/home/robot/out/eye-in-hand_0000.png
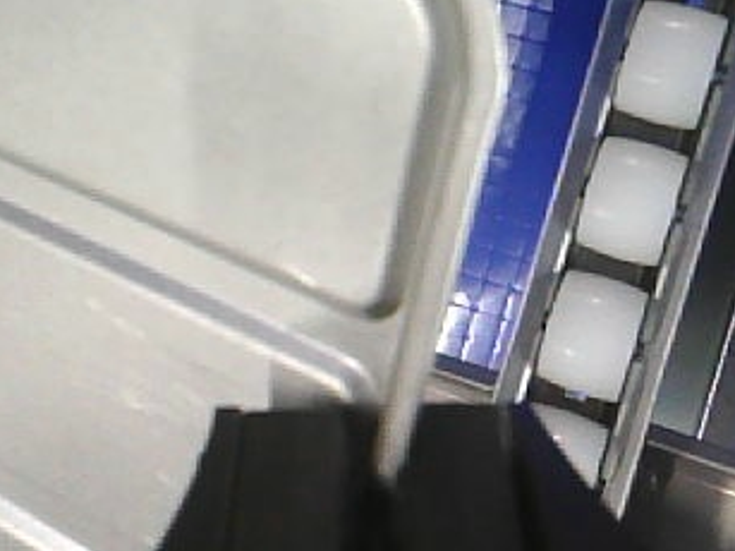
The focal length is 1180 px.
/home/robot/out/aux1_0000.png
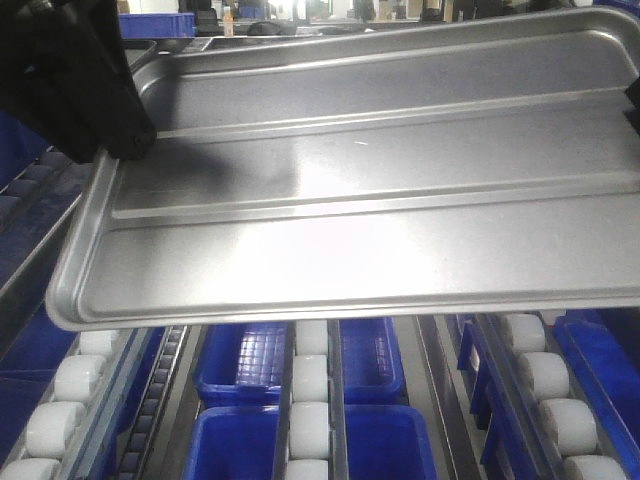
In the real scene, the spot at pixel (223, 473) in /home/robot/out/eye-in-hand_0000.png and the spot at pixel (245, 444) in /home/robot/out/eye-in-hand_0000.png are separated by 0.2 inches, point to point.
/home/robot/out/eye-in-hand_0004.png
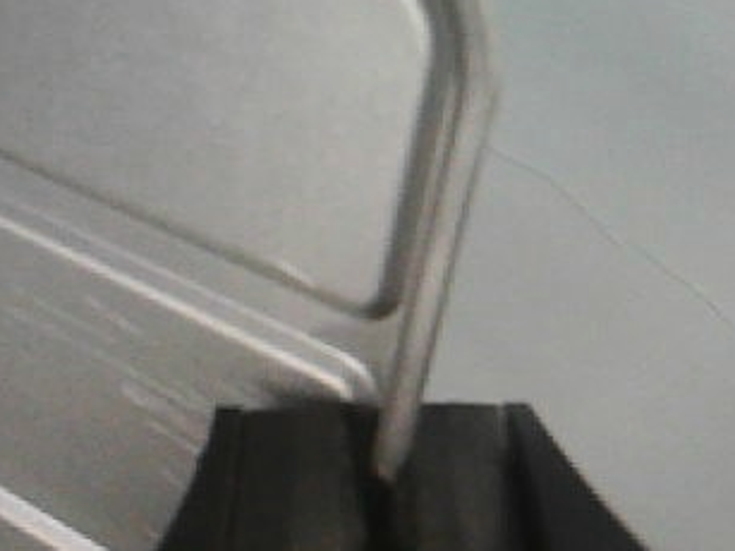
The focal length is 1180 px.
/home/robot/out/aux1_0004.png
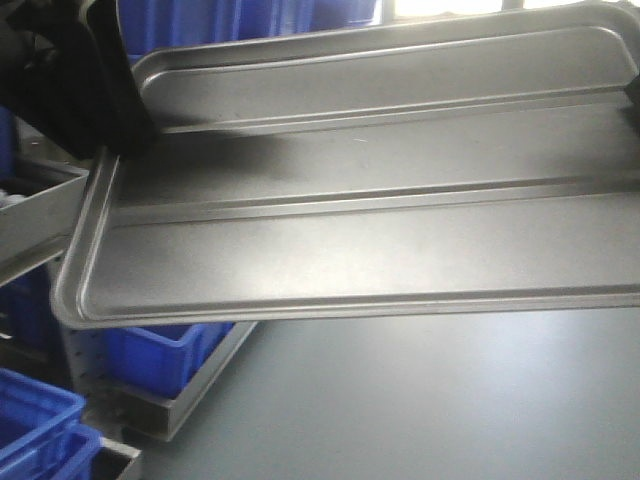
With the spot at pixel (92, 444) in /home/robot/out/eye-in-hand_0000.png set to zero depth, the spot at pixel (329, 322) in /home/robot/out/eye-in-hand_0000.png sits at -0.9 inches.
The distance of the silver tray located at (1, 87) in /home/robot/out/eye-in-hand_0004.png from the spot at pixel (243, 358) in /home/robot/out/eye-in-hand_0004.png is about 1.4 inches.
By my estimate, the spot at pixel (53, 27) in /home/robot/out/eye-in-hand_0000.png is 5.3 inches from the camera.
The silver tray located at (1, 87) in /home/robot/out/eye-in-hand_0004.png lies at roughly 4.5 inches from the camera.
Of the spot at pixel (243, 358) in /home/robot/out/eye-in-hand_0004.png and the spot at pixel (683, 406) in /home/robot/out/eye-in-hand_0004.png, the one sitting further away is the spot at pixel (683, 406) in /home/robot/out/eye-in-hand_0004.png.
